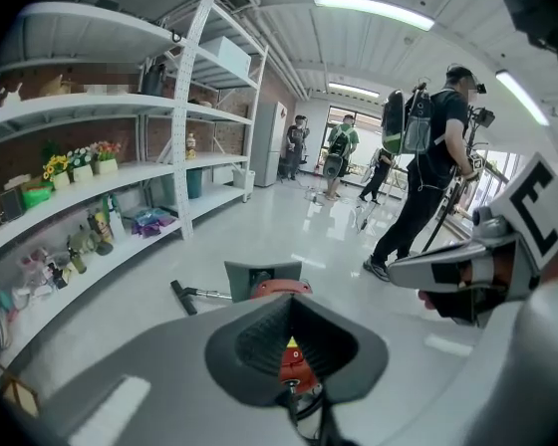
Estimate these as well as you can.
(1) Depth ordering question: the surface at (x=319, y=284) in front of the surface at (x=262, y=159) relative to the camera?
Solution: Yes.
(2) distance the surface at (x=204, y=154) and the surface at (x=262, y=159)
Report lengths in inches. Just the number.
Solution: 43.4
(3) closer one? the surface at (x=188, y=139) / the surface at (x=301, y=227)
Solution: surface at (x=188, y=139)
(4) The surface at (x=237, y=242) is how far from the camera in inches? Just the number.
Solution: 44.5
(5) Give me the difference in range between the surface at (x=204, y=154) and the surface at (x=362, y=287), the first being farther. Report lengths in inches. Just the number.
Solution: 19.7
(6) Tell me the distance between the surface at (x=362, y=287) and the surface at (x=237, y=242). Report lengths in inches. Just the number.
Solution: 37.2
